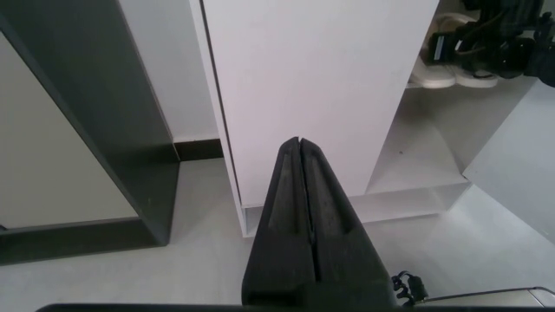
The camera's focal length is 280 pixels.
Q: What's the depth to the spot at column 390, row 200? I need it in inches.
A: 20.0 inches
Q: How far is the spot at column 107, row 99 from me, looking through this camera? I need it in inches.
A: 13.3 inches
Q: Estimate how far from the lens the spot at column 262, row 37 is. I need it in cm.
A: 23.2 centimeters
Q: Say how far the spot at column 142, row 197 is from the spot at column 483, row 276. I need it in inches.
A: 21.5 inches
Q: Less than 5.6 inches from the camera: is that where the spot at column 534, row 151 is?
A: No
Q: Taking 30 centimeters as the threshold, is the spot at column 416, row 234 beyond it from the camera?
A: Yes
